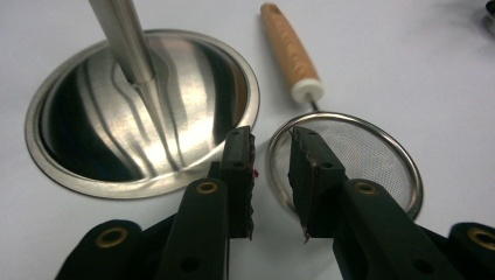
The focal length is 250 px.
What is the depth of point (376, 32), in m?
0.224
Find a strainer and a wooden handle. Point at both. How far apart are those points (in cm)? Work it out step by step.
Strainer: pixel (375, 159), depth: about 15.1 cm
Wooden handle: pixel (305, 84), depth: about 14.7 cm
Difference across the image: about 6.1 cm
Depth difference = 15.1 - 14.7 = 0.4 cm
Straight-line distance = sqrt(difference across the image^2 + depth difference^2) = sqrt(6.1^2 + 0.4^2) = 6.1 cm
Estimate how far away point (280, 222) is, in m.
0.129
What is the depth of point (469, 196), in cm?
14.0
